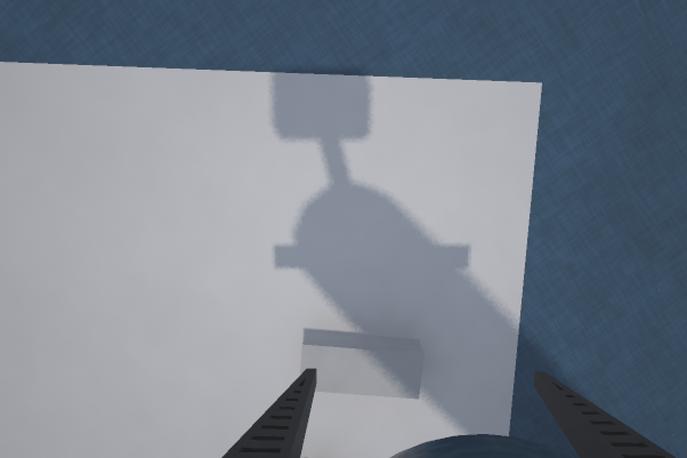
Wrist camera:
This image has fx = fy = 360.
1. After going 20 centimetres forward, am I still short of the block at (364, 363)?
No.
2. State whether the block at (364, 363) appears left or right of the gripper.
Left.
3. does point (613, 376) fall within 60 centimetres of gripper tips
Yes.
